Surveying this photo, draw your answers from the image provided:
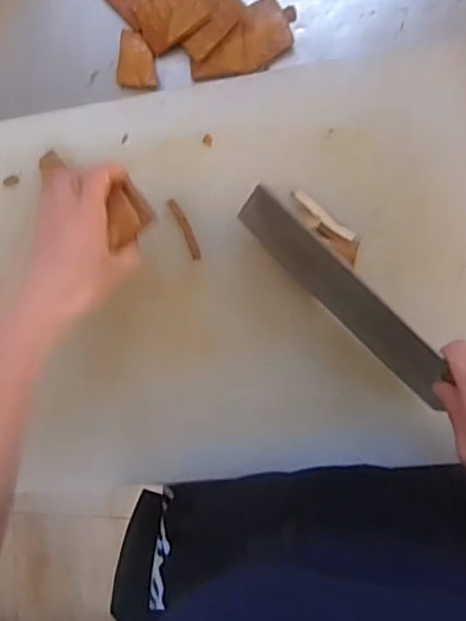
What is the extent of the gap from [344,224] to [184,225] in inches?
5.40

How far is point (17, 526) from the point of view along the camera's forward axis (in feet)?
5.04

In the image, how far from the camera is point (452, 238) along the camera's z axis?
0.54 m

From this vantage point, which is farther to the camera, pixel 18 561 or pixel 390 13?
pixel 18 561

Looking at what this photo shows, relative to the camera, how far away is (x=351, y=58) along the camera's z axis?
0.55 m

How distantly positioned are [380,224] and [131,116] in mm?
238

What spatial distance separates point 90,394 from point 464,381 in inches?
12.54

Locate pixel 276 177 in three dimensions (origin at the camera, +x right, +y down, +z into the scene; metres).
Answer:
(0.038, -0.116, 0.553)

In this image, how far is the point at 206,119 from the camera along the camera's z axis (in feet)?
1.81

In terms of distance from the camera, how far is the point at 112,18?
0.56m

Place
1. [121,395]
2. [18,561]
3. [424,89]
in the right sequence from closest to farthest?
[424,89] < [121,395] < [18,561]

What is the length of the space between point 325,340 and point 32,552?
1.23 metres

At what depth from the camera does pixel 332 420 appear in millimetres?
552

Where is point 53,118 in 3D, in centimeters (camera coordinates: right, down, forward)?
(-16.4, -17.6, 56.4)

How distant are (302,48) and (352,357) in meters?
0.27

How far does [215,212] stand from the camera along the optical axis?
56.1cm

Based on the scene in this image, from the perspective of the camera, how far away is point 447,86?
0.53m

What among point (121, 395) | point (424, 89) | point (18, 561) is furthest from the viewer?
point (18, 561)

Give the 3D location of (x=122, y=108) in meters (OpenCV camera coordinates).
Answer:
(-0.099, -0.183, 0.559)

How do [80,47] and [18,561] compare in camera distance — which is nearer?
[80,47]

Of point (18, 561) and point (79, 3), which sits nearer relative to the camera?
point (79, 3)

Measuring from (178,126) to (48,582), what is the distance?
120.0 cm

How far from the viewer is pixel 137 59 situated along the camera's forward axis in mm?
560
